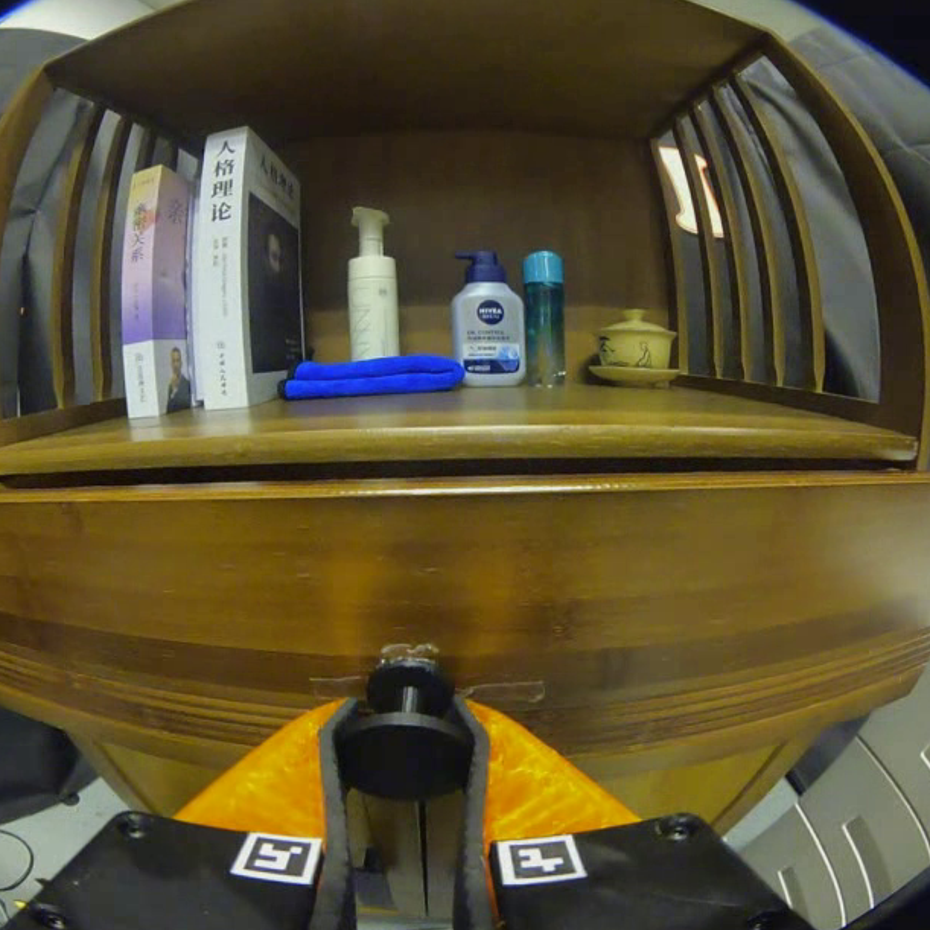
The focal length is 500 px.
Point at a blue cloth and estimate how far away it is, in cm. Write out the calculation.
Pixel: (388, 373)
Opposite edges: (284, 381), (464, 371)
Apparent size = sqrt((464 - 284)^2 + (381 - 371)^2) = 180 px
Actual size ≈ 13.3 cm
Depth = focal length * actual size / apparent size = 500 * 13.3 / 180 = 36.9 cm
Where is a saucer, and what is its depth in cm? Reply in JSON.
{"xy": [640, 378], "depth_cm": 40.1}
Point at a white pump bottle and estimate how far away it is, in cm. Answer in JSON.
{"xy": [369, 271], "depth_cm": 37.6}
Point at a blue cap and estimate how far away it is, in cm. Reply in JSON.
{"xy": [545, 264], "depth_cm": 37.2}
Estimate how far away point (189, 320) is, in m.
0.323
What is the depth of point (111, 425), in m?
0.285
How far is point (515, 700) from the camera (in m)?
0.153
